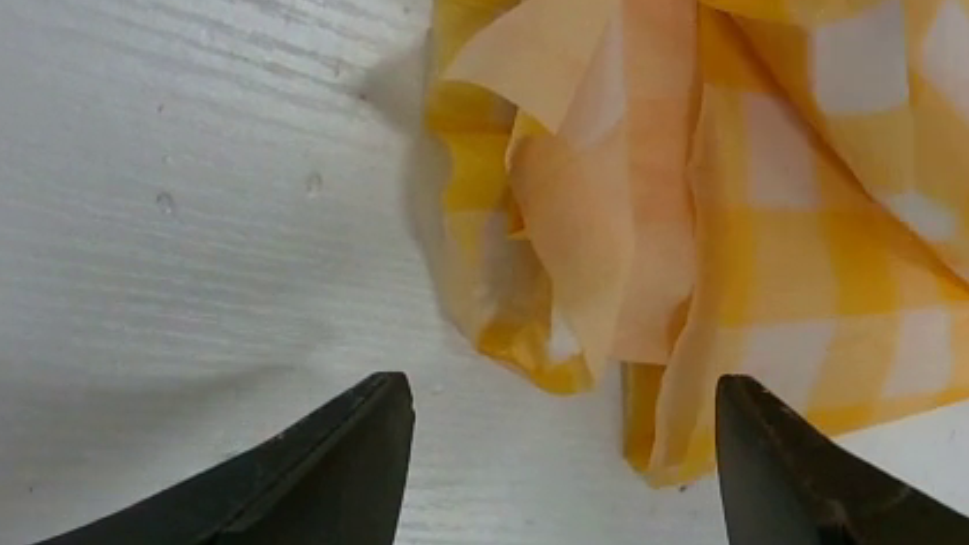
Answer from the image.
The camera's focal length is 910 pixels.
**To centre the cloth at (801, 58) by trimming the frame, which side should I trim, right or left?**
left

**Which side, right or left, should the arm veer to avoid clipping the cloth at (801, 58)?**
left

